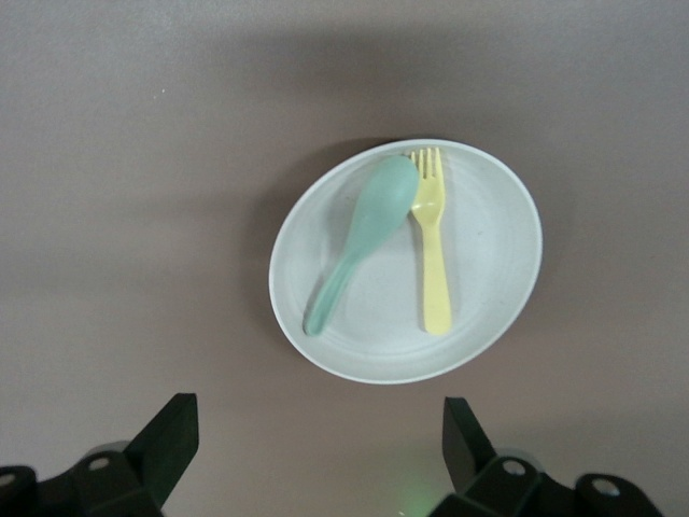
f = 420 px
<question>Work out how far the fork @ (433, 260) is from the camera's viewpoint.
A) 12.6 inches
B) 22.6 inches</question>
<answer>A</answer>
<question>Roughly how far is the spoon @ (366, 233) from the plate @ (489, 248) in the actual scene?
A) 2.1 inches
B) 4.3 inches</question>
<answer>B</answer>
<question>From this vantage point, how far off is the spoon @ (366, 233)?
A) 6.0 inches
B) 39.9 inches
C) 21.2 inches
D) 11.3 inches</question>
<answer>D</answer>
